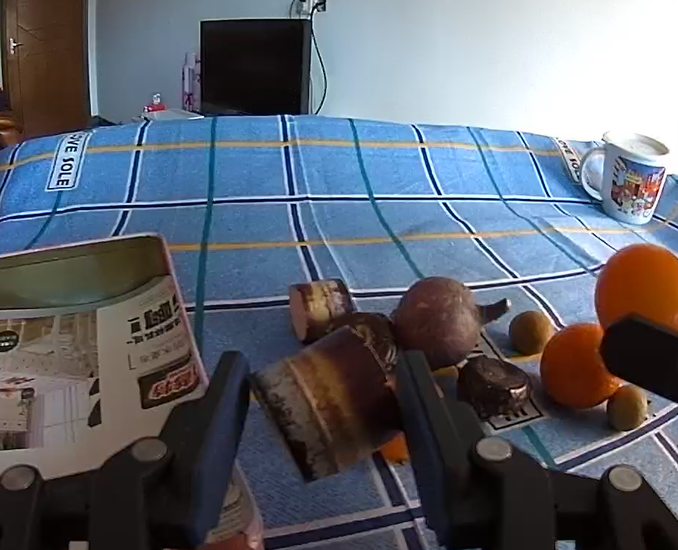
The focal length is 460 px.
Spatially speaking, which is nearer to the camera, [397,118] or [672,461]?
[672,461]

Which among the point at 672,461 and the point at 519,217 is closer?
the point at 672,461

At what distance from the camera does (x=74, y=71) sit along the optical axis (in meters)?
3.436

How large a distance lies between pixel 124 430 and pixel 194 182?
0.283 metres

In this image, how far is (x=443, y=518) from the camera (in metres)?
0.071

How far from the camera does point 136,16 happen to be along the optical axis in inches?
107.34

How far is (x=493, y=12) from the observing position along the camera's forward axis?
1.158 meters

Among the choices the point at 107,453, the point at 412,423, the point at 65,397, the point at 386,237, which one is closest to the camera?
the point at 412,423

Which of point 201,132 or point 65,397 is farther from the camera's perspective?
point 201,132

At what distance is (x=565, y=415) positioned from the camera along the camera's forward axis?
0.210 meters

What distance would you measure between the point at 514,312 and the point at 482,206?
193 millimetres

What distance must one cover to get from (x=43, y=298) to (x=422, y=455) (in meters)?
0.251

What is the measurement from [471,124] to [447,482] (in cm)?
145.6

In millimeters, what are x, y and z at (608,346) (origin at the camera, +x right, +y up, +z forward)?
(75, -21, 109)

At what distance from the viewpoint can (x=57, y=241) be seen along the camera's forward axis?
1.065ft

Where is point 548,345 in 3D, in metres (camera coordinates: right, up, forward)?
(0.110, -0.038, 0.217)

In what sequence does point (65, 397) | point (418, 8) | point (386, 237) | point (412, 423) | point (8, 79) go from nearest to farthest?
point (412, 423)
point (65, 397)
point (386, 237)
point (418, 8)
point (8, 79)

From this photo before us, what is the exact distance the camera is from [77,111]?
11.977 feet

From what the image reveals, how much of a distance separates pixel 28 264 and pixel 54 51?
4358mm

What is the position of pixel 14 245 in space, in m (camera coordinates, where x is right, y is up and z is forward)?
(-0.276, 0.021, 0.311)

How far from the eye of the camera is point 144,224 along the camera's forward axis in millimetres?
361

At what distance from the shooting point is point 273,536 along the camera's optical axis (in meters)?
0.150

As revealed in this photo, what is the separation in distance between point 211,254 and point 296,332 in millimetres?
111
